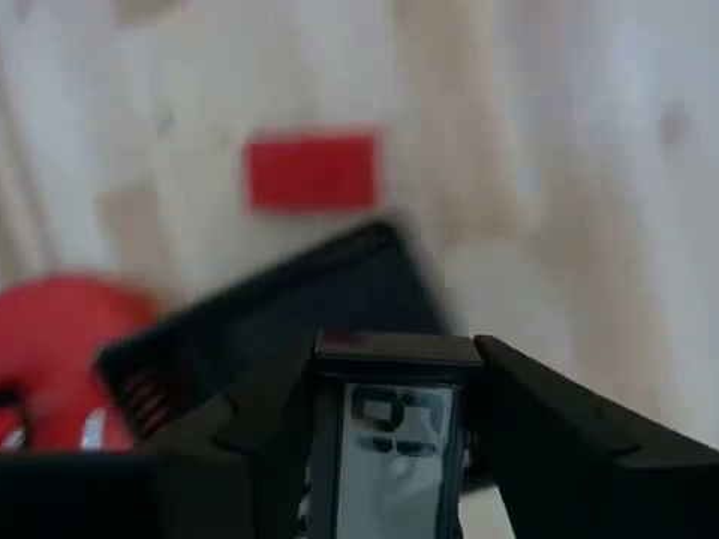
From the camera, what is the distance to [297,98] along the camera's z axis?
23.1cm

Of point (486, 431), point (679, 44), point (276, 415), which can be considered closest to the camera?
point (276, 415)

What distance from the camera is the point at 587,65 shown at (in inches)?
7.99

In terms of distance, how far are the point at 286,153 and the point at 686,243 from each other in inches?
7.06

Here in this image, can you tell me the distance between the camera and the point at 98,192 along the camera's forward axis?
0.262m

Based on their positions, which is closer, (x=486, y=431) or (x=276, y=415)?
(x=276, y=415)

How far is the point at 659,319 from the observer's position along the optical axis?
0.699 feet

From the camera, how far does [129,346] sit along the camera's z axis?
0.215 m

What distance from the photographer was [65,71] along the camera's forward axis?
0.255 metres

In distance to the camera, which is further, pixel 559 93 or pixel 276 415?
pixel 559 93

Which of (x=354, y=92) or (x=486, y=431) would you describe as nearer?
(x=486, y=431)

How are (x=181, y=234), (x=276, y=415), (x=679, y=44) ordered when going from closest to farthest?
(x=276, y=415) → (x=679, y=44) → (x=181, y=234)

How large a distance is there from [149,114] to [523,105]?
7.25 inches

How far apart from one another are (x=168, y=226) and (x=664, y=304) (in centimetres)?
24.1

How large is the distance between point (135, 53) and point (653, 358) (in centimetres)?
28.9

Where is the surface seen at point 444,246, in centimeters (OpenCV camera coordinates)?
(3.9, -1.1, 22.7)

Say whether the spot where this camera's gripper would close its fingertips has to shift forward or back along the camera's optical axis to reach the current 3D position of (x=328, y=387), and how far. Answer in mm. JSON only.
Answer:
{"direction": "back", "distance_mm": 22}

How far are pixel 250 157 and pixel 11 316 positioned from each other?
6.39 inches

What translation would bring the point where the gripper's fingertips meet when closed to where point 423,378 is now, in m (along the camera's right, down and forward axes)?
(0.003, 0.000, -0.023)

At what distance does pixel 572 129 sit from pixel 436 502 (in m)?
0.175

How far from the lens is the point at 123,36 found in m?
0.245

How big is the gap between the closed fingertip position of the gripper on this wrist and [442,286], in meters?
0.126

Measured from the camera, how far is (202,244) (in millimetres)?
254

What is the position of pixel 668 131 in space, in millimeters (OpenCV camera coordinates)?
(127, -57, 201)

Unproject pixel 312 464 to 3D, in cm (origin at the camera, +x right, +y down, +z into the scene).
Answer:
(-0.9, 3.6, 8.9)

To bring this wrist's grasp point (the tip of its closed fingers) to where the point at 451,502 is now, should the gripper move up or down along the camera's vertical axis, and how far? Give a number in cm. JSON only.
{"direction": "down", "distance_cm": 2.4}

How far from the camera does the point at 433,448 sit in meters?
0.088
